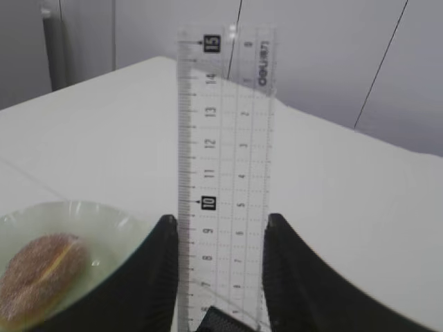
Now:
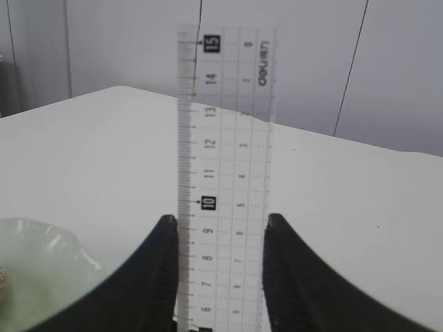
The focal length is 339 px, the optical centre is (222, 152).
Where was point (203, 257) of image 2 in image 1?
moved
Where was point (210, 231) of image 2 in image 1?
moved
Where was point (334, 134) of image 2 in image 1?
[355, 127]
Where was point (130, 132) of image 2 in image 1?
[171, 114]
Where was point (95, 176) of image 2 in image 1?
[144, 157]
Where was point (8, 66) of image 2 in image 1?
[55, 21]
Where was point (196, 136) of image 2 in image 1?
moved
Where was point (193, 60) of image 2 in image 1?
moved
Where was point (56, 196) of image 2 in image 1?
[114, 175]
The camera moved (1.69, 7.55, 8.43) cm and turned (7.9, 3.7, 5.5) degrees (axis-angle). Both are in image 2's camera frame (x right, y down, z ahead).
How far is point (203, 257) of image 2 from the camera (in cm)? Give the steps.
Match in image 1: it moved, so can't triangulate
Depth ~ 11.5 cm
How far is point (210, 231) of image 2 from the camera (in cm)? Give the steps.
Match in image 1: it moved, so can't triangulate
Depth ~ 11.2 cm
